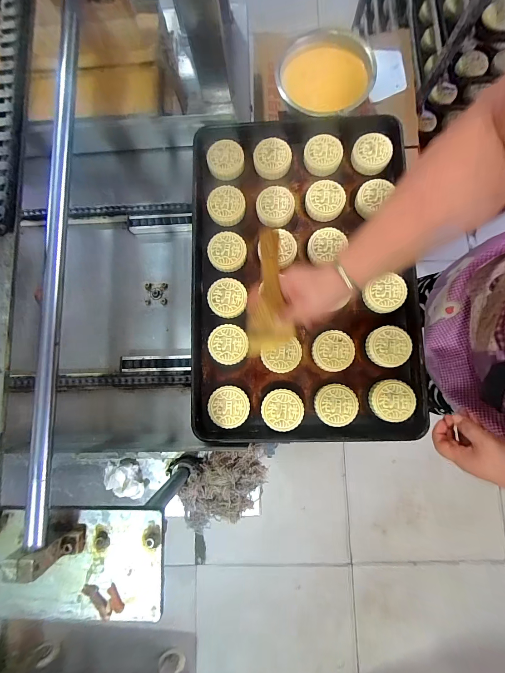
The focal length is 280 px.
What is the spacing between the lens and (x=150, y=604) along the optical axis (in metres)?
0.300

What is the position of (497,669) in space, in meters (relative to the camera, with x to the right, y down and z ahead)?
(0.913, 1.242, 1.059)

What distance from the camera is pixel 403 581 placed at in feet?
3.558

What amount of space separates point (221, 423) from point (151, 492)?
193mm

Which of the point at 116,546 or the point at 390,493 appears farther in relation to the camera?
the point at 390,493

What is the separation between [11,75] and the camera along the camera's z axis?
369mm

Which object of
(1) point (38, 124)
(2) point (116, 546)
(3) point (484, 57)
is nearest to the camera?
(2) point (116, 546)

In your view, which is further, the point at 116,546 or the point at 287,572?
the point at 287,572

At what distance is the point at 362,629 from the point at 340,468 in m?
0.527

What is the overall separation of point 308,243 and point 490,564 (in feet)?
4.715

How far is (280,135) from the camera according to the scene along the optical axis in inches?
21.81

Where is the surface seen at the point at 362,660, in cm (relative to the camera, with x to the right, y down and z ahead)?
(37.5, 110.8, 97.0)

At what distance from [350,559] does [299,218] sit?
123.0 centimetres

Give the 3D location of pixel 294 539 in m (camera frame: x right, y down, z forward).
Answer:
(0.159, 0.778, 1.087)

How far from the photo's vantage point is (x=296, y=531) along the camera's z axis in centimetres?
109.6

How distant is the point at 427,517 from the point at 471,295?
1022 millimetres

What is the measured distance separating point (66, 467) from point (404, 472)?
1.177 metres

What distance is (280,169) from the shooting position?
21.47 inches

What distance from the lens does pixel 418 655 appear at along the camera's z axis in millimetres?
1035

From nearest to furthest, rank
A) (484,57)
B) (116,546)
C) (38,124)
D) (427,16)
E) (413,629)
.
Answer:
1. (116,546)
2. (38,124)
3. (484,57)
4. (427,16)
5. (413,629)

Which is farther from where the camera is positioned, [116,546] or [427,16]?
[427,16]

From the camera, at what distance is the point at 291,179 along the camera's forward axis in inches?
22.35

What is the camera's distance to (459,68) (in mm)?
739
